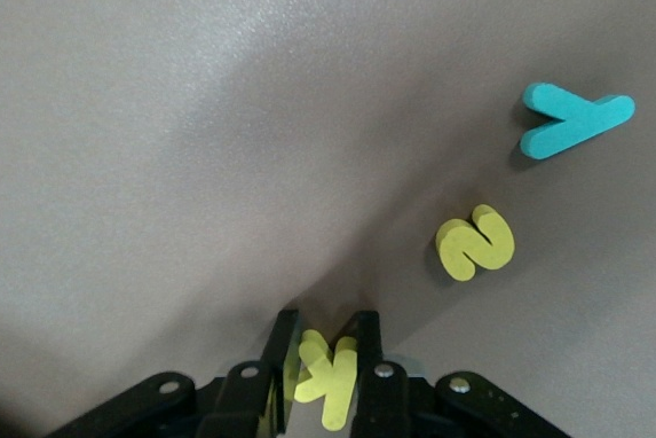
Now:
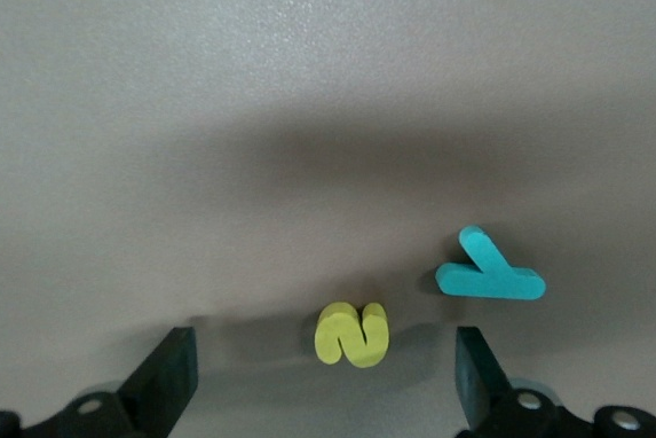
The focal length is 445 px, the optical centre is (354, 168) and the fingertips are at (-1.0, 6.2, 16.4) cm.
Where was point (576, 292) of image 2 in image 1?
out of view
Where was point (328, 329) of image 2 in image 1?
[450, 248]
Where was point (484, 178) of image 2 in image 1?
[518, 33]
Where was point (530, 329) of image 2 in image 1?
[640, 151]
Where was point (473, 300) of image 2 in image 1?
[569, 153]
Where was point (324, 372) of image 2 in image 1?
[466, 291]
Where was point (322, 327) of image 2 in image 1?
[443, 250]
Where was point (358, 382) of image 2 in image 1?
[504, 285]
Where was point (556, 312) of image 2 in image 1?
[655, 122]
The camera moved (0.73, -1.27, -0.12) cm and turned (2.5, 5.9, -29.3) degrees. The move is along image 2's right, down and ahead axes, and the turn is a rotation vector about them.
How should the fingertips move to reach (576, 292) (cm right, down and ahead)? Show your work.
In image 1: out of view, so can't triangulate
Depth ≈ 15.3 cm
Right of the camera = (x - centre x) · depth / focal length = (576 - 354) · 15.3 / 445 = 7.6 cm
Down from the camera = (y - centre y) · depth / focal length = (292 - 168) · 15.3 / 445 = 4.3 cm
Offset = (right, down, depth) - fingertips = (7.6, 4.3, 15.3) - (-1.0, 6.2, 16.4) = (8.6, -1.9, -1.1) cm
Is that point where the fingertips would close? no
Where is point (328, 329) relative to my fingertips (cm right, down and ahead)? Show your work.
In image 1: (450, 248)
Lens distortion: small
With the camera's turn undone = (450, 248) rotated by (-2.5, -5.9, 29.3) degrees = (350, 292)
Disparity in y = 292 - 329 = -37 px
Pixels from centre = 292 - 168 = 124 px
Depth = (focal length · move down - pixels from centre · move ahead) / disparity = (445 · (-1.27) - 124 · (-0.12)) / (-37) = (-565.15 - (-14.88)) / (-37) = -550.27 / (-37) = 14.9 cm
Right of the camera = (x - centre x) · depth / focal length = (328 - 354) · 14.9 / 445 = -0.9 cm
Down from the camera = (y - centre y) · depth / focal length = (329 - 168) · 14.9 / 445 = 5.4 cm
Offset = (right, down, depth) - fingertips = (-0.9, 5.4, 14.9) - (-1.0, 6.2, 16.4) = (0.1, -0.8, -1.5) cm
Is that point where the fingertips would close? yes
